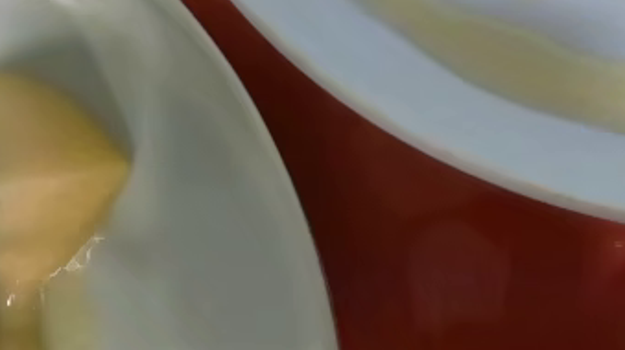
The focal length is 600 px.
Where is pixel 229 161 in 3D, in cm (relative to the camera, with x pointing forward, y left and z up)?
(10.7, 1.4, 0.2)

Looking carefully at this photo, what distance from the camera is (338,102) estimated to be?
0.344ft

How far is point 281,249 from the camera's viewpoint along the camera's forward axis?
4.05 inches

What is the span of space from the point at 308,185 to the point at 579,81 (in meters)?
0.047

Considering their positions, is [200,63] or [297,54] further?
[200,63]

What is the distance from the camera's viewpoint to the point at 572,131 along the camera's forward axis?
8.6 cm

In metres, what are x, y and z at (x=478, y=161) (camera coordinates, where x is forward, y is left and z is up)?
(0.078, -0.022, 0.002)

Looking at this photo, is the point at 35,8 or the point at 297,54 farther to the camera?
the point at 35,8

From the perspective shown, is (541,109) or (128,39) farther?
(128,39)

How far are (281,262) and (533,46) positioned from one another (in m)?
0.054

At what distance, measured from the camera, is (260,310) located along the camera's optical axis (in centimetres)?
10.4

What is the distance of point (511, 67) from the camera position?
9.5cm

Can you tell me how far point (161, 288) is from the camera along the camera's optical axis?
0.365 ft

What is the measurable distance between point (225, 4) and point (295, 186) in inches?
1.42

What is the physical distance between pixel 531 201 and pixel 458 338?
2.5 cm

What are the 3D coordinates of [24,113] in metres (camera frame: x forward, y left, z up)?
(0.114, 0.053, 0.011)

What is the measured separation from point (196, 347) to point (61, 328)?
3.2 centimetres

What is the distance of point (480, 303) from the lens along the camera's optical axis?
94 millimetres

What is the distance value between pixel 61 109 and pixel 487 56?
3.13 inches

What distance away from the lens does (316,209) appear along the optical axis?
0.105m

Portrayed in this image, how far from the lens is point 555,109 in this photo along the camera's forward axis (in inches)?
3.61
